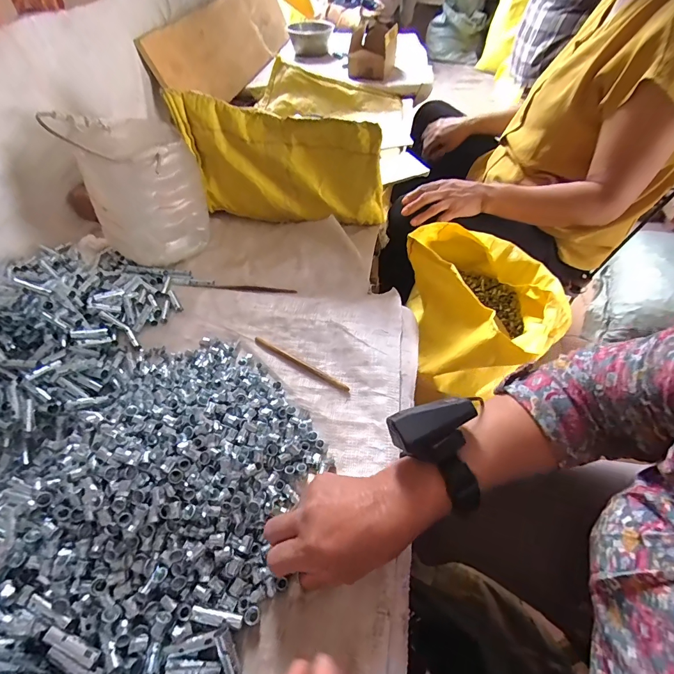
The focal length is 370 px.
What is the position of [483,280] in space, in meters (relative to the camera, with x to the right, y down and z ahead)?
(0.306, -0.119, 0.773)

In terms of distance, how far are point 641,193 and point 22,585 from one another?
98.4cm

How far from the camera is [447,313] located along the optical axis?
56.0 centimetres

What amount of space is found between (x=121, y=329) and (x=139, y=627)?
343mm

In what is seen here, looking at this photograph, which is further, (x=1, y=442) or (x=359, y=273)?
(x=359, y=273)

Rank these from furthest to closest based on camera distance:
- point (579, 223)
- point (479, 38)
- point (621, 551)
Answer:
point (479, 38) > point (579, 223) > point (621, 551)

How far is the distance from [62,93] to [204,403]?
56.1cm

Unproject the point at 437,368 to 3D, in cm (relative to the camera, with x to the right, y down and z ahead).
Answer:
(14.9, 4.6, 54.6)

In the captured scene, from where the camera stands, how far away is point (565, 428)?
1.025 feet

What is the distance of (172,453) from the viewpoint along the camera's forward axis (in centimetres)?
33.2

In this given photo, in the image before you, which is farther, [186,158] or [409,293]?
[409,293]

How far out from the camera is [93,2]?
1.939 feet

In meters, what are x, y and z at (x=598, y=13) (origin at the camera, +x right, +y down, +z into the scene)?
(0.524, -0.649, 0.739)

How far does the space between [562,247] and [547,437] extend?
607 mm

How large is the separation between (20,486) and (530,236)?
87.0cm

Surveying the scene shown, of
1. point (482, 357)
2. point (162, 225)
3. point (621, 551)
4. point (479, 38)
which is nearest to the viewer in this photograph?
point (621, 551)

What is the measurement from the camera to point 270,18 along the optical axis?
3.443 ft

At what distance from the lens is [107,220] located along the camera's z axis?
0.538 metres

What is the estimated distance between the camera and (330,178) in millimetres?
566

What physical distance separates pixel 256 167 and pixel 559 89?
2.015 feet

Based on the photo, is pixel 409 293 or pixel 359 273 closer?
pixel 359 273

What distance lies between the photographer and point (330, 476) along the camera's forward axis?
313 millimetres

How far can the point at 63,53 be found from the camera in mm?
562
